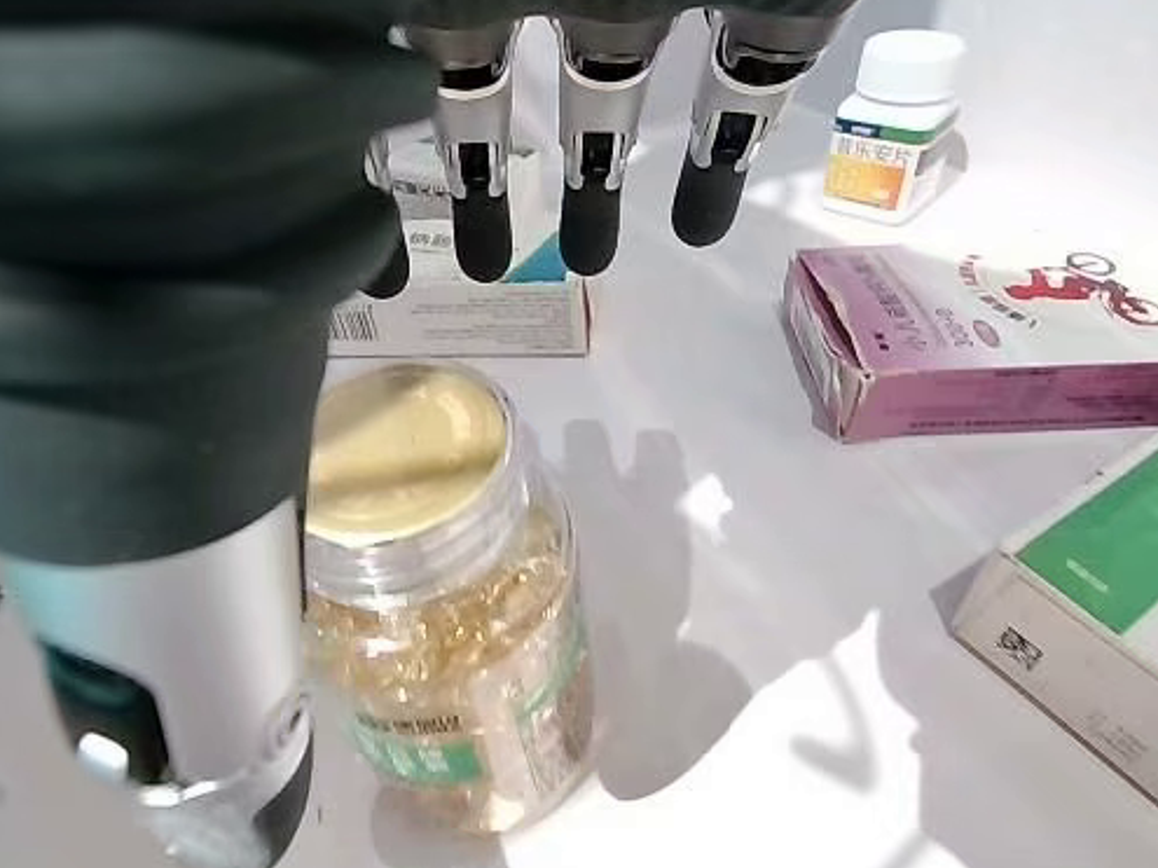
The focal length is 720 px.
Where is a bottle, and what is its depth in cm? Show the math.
Pixel: (892, 129)
Edge pixels: (838, 111), (950, 135)
Size in pixels = sqrt((950 - 838)**2 + (135 - 111)**2) = 115 px
Physical size ~ 4.7 cm
Depth = focal length * physical size / size in pixels = 720 * 4.7 / 115 = 29.4 cm
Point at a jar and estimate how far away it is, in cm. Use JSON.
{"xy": [445, 616], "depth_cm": 11.5}
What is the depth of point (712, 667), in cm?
18.0
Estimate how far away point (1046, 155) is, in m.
0.308
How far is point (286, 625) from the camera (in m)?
0.074
